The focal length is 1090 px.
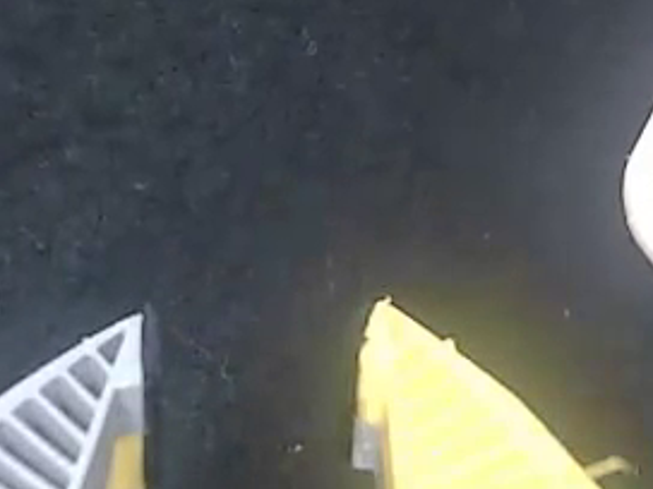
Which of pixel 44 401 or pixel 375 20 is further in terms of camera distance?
pixel 375 20

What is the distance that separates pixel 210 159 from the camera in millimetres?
198

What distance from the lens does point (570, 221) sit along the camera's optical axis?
222 millimetres

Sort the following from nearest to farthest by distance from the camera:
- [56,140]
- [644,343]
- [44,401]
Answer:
[44,401]
[56,140]
[644,343]

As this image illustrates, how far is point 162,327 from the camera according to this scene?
0.184 meters

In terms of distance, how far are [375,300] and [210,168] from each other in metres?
0.039

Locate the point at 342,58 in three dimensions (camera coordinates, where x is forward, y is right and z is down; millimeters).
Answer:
(216, 3, -37)

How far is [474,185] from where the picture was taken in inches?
8.53

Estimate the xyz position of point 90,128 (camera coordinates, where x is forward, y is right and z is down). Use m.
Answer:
(0.191, -0.042, -0.021)

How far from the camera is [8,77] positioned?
18.9 cm

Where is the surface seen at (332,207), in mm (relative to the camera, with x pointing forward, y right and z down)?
(204, 1, -7)

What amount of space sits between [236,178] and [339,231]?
0.022m

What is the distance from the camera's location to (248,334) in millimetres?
189

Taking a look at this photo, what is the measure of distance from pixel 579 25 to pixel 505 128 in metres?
0.035

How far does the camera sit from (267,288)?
193mm

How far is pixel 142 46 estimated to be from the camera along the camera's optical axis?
201mm

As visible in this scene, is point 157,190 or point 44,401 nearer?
point 44,401

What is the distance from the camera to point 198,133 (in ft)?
0.652

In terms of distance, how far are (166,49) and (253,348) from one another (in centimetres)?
5.9

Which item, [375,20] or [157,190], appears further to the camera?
[375,20]

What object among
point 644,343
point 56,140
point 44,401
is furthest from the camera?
point 644,343

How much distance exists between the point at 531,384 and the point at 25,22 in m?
0.114

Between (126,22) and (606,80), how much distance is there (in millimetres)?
105
